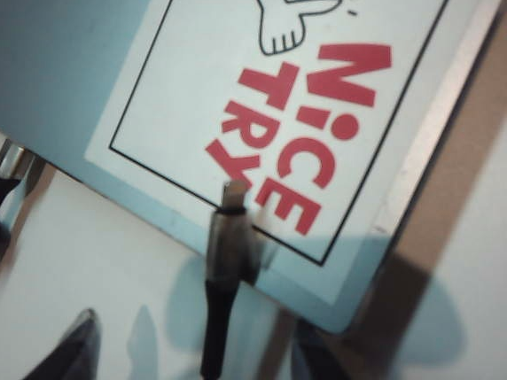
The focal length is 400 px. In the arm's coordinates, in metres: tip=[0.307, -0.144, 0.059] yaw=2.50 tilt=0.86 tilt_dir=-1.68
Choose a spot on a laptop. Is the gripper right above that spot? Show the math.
Laptop: pixel (163, 76)
Where the gripper would land: (210, 324)
Gap right in the image ~ -0.019 m
Gap up in the image ~ 0.071 m
Image right, in the arm's axes = (cos(yaw), sin(yaw)) = (cos(2.50), sin(2.50)) = (-0.801, 0.598)
Image up, in the arm's axes = (-sin(yaw), cos(yaw)) = (-0.598, -0.801)
Move = gap right * image right + gap up * image up = -0.019 * (-0.801, 0.598) + 0.071 * (-0.598, -0.801) = (-0.027, -0.068) m
New position = tip + move = (0.307, -0.144) + (-0.027, -0.068) = (0.280, -0.212) m
Length of the move = sqrt((-0.027)**2 + (-0.068)**2) = 0.073 m
Lined up (within 0.02 m)? 0.073 >= 0.02, so no
